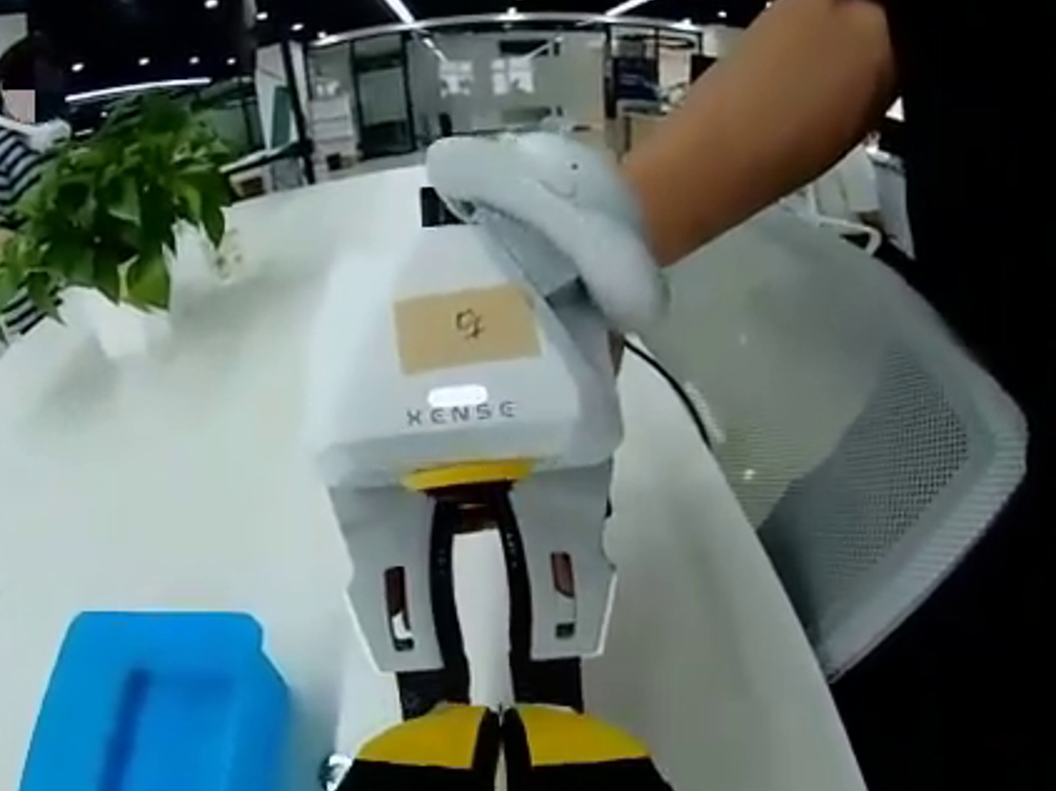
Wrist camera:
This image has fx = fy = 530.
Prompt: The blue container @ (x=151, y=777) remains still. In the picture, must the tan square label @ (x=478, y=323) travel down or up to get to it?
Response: down

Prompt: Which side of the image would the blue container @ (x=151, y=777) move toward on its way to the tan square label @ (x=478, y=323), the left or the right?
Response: right

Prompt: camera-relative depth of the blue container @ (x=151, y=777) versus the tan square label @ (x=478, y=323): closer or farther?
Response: farther

